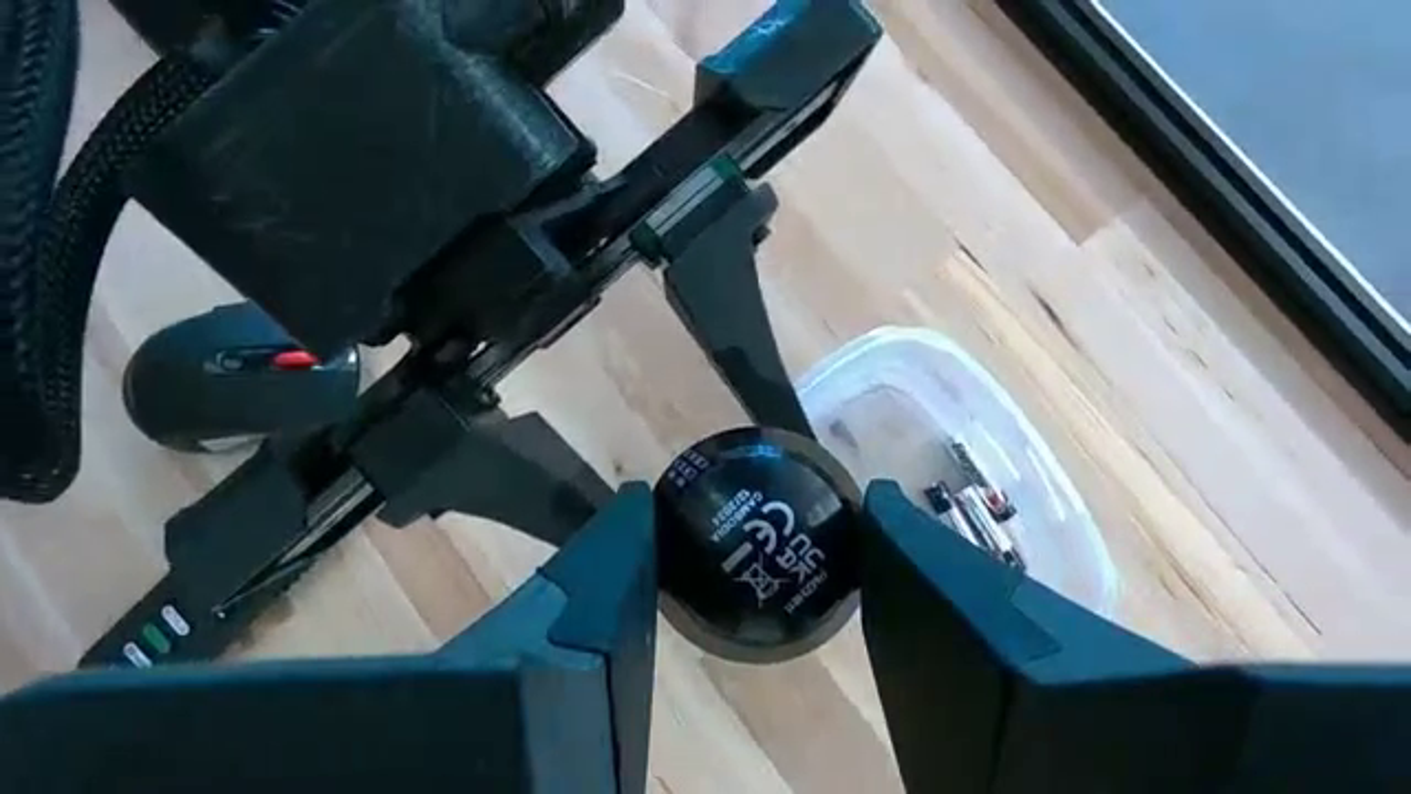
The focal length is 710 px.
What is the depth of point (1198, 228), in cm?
30.5
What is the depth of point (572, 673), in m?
0.056
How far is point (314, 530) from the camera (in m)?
0.152
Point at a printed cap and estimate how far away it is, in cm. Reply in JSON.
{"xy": [761, 596], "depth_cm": 9.4}
